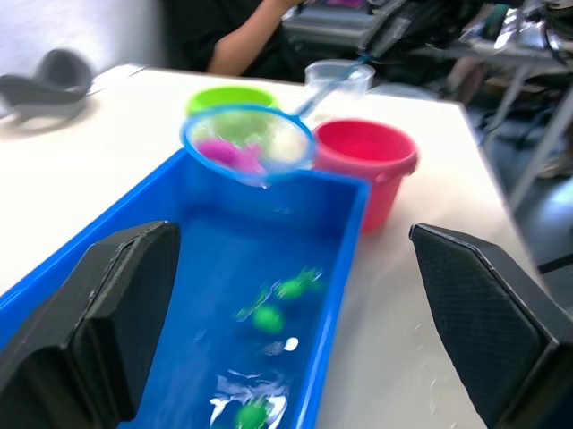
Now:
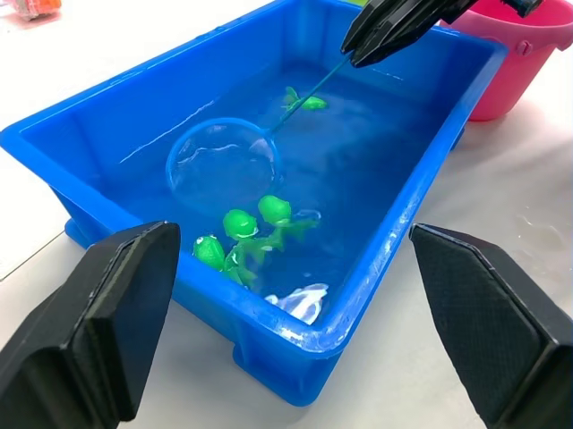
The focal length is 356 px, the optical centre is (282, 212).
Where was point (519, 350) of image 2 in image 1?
on the gripper
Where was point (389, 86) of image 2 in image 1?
[282, 220]
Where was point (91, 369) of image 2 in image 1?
on the gripper
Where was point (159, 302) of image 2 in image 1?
on the gripper
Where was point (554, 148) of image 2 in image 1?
hidden
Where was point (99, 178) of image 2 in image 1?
out of view
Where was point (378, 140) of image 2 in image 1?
[281, 278]
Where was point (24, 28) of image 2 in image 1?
out of view
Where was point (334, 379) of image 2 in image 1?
out of view
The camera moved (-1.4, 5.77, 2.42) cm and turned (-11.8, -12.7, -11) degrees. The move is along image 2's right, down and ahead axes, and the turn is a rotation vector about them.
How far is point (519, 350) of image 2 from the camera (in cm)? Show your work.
Same point in image 1: it moves with the camera, so can't triangulate
Estimated depth ≈ 5.8 cm
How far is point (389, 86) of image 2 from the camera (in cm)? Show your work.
Same point in image 1: (282, 220)
Lens distortion: small
Without the rotation = (282, 220) rotated by (11.8, 12.7, 11) degrees = (368, 153)
Parallax in y = 153 − 86 = 67 px
Pixels from centre = 153 − 212 = -59 px
Depth = (focal length × move down − pixels from centre × move ahead) ÷ parallax = (356 × 5.77 − (-59) × 2.42) ÷ 67 = (2054.12 − (-142.78)) ÷ 67 = 2196.9 ÷ 67 = 32.8 cm
